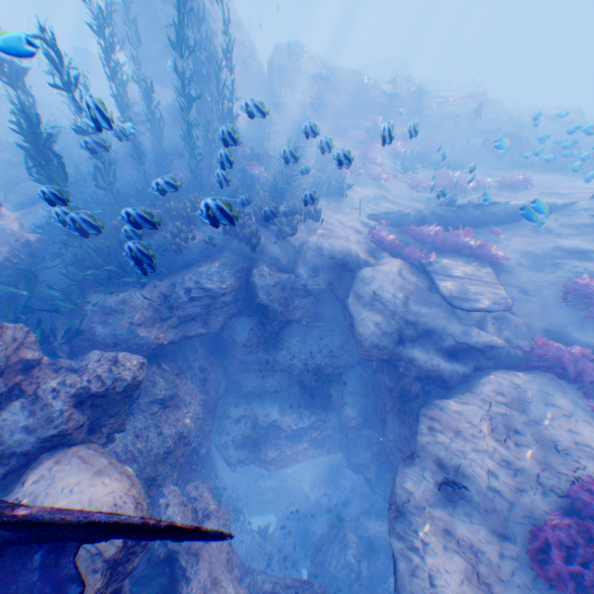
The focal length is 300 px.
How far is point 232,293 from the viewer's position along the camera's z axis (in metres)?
9.71

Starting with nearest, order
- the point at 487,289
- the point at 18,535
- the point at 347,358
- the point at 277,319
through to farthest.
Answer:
1. the point at 18,535
2. the point at 487,289
3. the point at 277,319
4. the point at 347,358

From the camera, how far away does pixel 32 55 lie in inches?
188

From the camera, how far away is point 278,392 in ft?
40.9

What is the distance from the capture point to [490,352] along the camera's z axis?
866 centimetres

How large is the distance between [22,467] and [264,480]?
13.5 metres

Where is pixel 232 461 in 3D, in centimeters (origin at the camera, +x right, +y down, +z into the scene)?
(-244, 624, 1125)

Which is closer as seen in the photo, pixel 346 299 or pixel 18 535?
pixel 18 535

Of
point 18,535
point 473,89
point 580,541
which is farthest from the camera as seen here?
point 473,89

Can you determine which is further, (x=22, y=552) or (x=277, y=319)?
(x=277, y=319)

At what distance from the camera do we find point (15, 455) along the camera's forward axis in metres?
4.78

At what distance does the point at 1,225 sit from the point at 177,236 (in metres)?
5.05

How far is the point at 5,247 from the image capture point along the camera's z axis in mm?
8875

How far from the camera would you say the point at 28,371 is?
583cm

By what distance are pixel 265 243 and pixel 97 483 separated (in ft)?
26.1

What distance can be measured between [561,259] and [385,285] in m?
6.26

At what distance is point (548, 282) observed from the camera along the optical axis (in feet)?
32.2

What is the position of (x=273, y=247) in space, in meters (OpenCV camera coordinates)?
(-0.85, -1.78, 10.65)

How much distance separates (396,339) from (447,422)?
118 inches

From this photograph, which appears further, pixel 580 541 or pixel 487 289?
pixel 487 289

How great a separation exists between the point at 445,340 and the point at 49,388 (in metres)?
9.44

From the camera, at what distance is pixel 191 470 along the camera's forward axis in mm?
9305

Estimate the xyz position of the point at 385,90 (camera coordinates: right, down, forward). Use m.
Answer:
(6.27, -14.61, 21.02)
